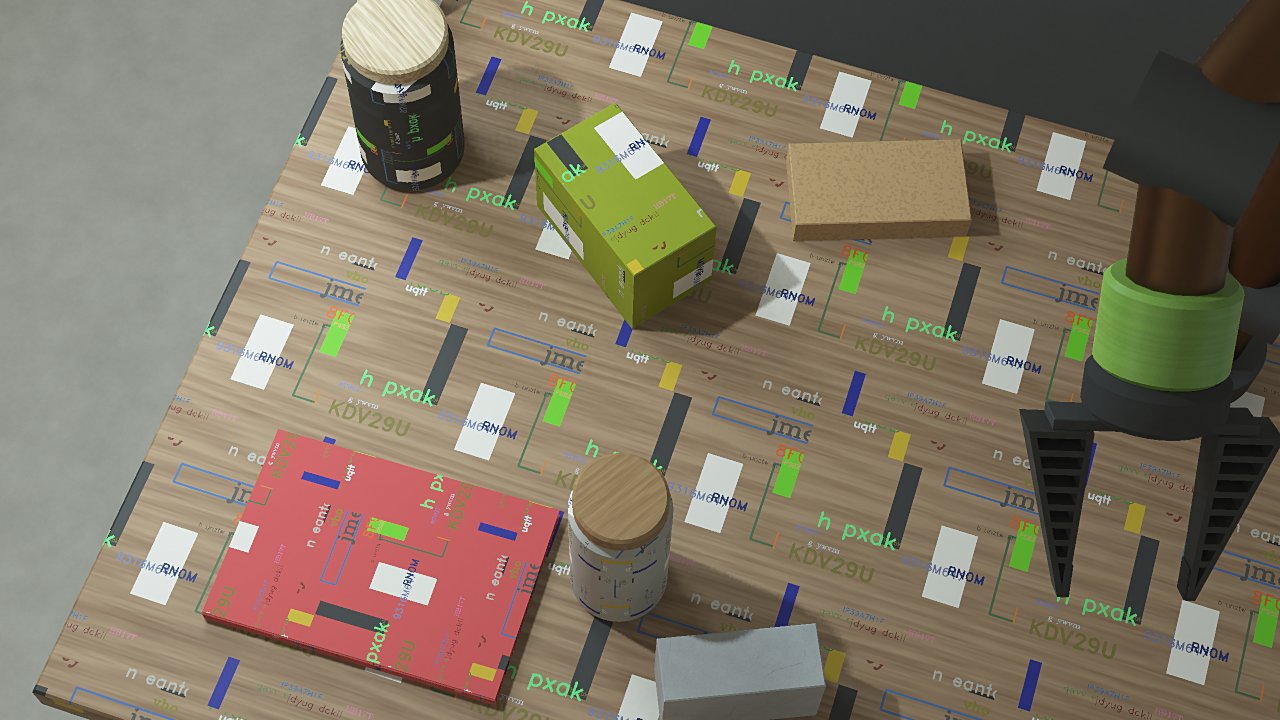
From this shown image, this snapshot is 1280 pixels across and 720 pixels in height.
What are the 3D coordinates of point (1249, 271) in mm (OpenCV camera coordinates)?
(386, -56, 1280)

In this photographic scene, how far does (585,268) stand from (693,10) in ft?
2.383

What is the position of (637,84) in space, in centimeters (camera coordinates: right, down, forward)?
(-0.2, -20.7, 151.9)

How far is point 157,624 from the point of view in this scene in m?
1.325

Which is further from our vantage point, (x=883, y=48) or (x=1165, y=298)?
(x=883, y=48)

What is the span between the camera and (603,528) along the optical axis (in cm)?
120.8

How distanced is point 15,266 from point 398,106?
1014 millimetres

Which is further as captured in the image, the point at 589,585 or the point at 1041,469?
the point at 589,585

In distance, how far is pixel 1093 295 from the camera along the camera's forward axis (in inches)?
56.97

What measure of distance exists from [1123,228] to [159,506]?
71.2 centimetres

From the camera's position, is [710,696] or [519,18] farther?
[519,18]

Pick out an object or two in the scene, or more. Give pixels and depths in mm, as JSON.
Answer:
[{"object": "book", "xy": [383, 566], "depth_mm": 1335}, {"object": "block", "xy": [740, 674], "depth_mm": 1251}]

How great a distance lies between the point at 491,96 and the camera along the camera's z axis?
1511mm

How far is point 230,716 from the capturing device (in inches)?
51.15

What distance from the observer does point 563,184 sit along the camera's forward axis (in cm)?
138.7

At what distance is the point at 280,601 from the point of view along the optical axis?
1.323 metres

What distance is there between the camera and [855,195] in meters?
1.451

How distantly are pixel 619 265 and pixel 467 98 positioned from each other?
223 millimetres
